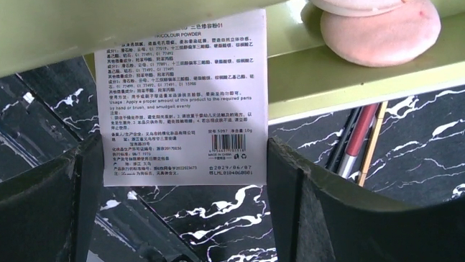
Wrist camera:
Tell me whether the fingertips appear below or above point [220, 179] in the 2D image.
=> Above
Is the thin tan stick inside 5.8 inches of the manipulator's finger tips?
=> Nope
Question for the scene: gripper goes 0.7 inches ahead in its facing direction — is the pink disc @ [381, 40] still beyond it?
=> Yep
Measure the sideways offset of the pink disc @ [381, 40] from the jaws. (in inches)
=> Right by 4.0 inches
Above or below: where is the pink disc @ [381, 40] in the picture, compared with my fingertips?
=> Above
